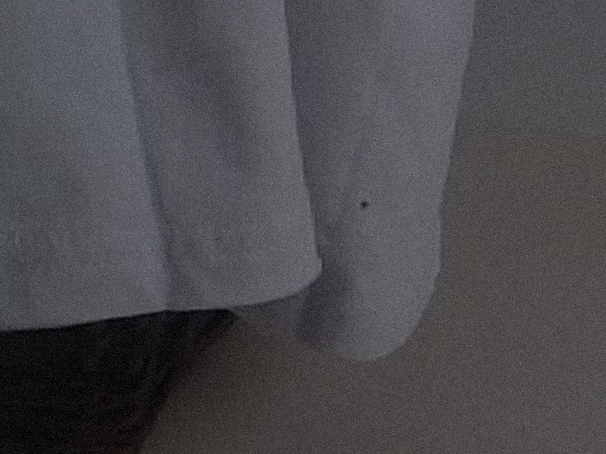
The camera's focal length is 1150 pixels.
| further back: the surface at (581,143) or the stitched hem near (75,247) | surface at (581,143) |
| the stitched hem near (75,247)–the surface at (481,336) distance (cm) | 25.6 |
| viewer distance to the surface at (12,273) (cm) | 25.4 |
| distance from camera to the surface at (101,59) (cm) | 25.3 |
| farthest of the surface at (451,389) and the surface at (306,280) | surface at (451,389) |
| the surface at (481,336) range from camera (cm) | 47.7 |
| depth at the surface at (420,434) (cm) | 41.6 |
